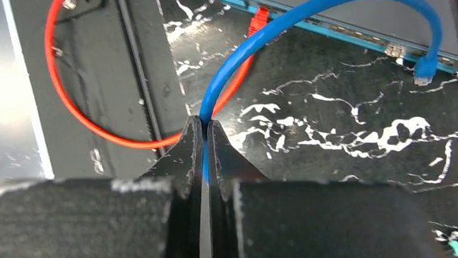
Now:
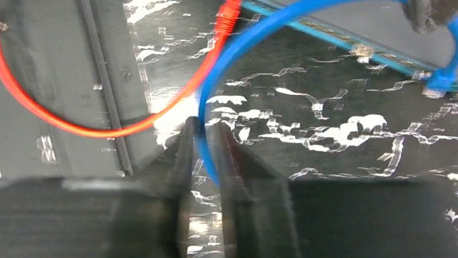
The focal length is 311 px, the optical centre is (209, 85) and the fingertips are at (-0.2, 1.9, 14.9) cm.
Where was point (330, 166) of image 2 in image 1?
[371, 173]
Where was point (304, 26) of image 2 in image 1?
[331, 32]
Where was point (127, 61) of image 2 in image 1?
[166, 77]
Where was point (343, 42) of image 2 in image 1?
[374, 44]
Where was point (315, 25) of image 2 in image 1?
[342, 30]
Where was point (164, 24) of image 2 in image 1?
[199, 40]
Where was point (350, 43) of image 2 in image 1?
[380, 44]
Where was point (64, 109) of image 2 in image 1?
[111, 123]
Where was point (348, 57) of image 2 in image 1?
[382, 59]
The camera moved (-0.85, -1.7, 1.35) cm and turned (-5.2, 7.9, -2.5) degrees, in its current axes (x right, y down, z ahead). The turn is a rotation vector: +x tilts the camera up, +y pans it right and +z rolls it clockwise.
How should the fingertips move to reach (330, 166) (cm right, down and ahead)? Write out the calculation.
Same point in image 1: (371, 173)
Lens distortion: small
Without the rotation = (371, 173) rotated by (5.2, -7.9, 2.5) degrees = (314, 145)
Shift in y = 145 − 166 = -21 px
Pixels from centre = 145 − 85 = 60 px
Depth = (focal length × move down − pixels from centre × move ahead) ÷ shift = (311 × (-1.7) − 60 × 1.35) ÷ (-21) = (-528.7 − 81) ÷ (-21) = -609.7 ÷ (-21) = 29.0 cm
Right of the camera = (x − centre x) × depth ÷ focal length = (330 − 209) × 29.0 ÷ 311 = 11.3 cm
Down from the camera = (y − centre y) × depth ÷ focal length = (166 − 85) × 29.0 ÷ 311 = 7.6 cm
From the fingertips = (right, down, depth) − fingertips = (11.3, 7.6, 29.0) − (-0.2, 1.9, 14.9) = (11.5, 5.7, 14.1) cm
Between the fingers? no
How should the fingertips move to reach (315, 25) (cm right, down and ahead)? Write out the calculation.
Same point in image 1: (342, 30)
Lens distortion: small
Without the rotation = (342, 30) rotated by (5.2, -7.9, 2.5) degrees = (299, 9)
Shift in x = 299 − 315 = -16 px
Pixels from centre = 299 − 209 = 90 px
Depth = (focal length × move right − pixels from centre × move ahead) ÷ shift = (311 × (-0.85) − 90 × 1.35) ÷ (-16) = (-264.35 − 121.5) ÷ (-16) = -385.85 ÷ (-16) = 24.1 cm
Right of the camera = (x − centre x) × depth ÷ focal length = (315 − 209) × 24.1 ÷ 311 = 8.2 cm
Down from the camera = (y − centre y) × depth ÷ focal length = (25 − 85) × 24.1 ÷ 311 = -4.6 cm
From the fingertips = (right, down, depth) − fingertips = (8.2, -4.6, 24.1) − (-0.2, 1.9, 14.9) = (8.4, -6.5, 9.2) cm
Between the fingers? no
